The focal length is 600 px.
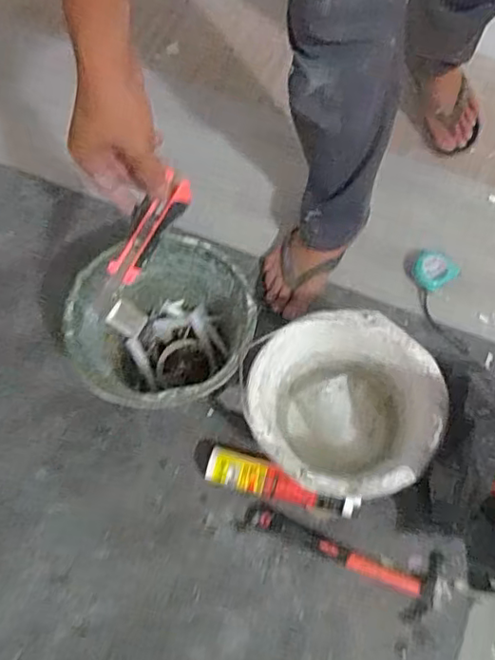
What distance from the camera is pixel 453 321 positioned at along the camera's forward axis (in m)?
0.989

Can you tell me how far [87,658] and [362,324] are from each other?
0.576 meters

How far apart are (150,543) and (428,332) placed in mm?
546

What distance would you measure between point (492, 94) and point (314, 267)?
1.799 feet

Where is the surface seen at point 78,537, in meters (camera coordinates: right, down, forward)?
(-0.234, 0.295, 0.873)

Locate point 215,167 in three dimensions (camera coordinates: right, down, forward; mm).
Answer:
(-54, -309, 1146)

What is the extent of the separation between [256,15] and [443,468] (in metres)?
0.975

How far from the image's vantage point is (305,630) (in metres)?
0.811

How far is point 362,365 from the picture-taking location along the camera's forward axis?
876 mm

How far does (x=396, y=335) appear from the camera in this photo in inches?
31.57

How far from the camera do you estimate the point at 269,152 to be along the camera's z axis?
1133mm

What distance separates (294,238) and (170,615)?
23.49 inches

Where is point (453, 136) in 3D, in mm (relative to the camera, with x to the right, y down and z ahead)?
(389, -360, 1081)

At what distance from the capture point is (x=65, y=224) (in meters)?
1.077

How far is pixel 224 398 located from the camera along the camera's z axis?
92.8cm

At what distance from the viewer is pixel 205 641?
0.814 m

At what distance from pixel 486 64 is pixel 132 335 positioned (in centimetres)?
86.4

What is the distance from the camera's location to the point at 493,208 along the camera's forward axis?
1.069 meters
